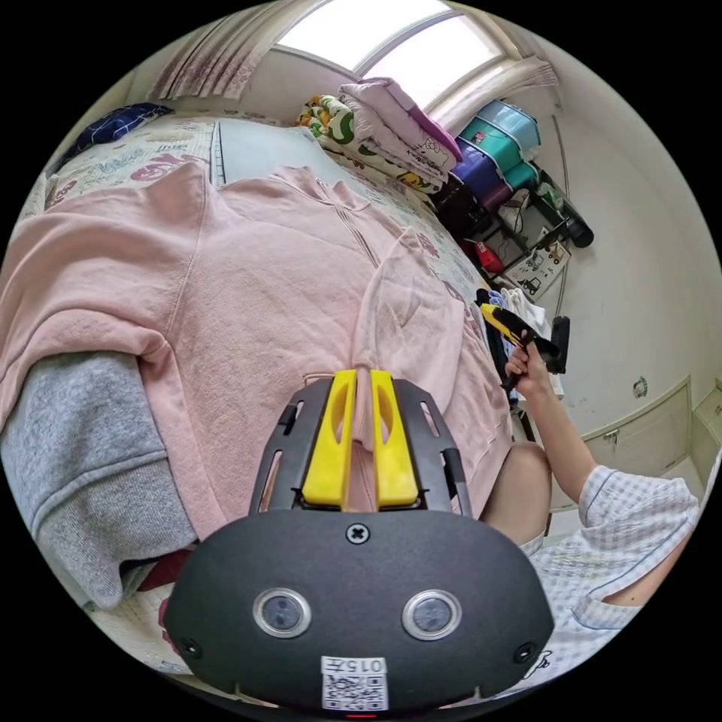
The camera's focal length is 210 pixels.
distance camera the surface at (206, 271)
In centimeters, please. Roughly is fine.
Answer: 24 centimeters
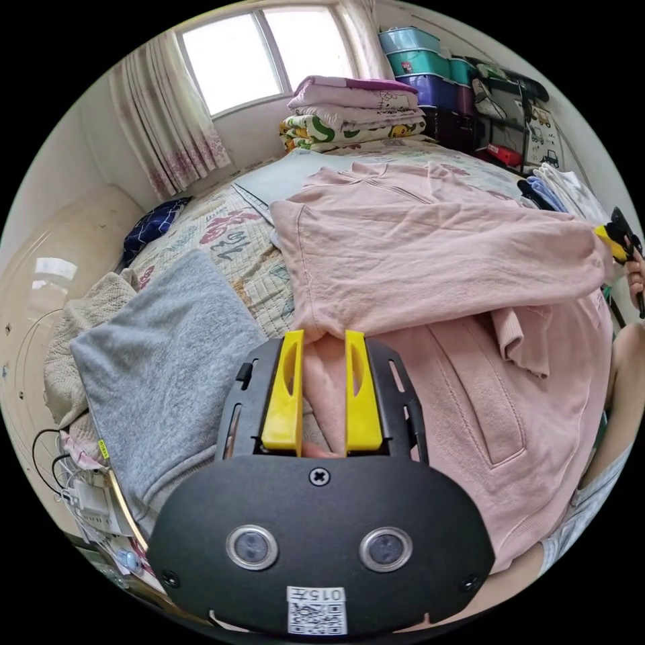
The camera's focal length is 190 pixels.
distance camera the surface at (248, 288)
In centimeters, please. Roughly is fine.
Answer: 42 centimeters
